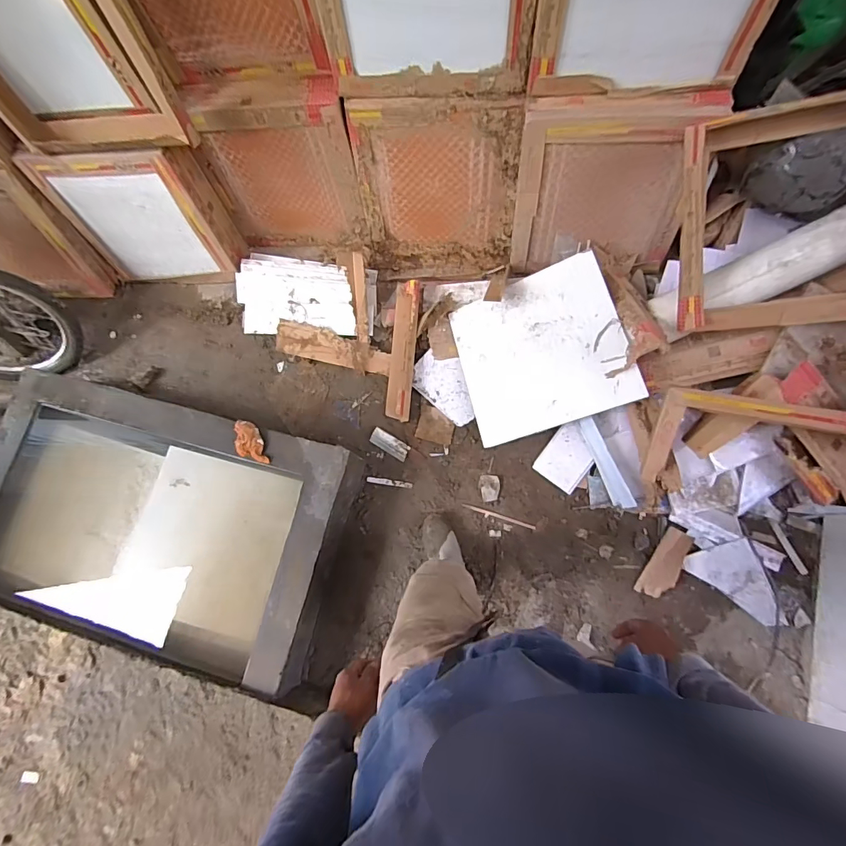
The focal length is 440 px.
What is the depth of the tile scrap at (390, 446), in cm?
152.5
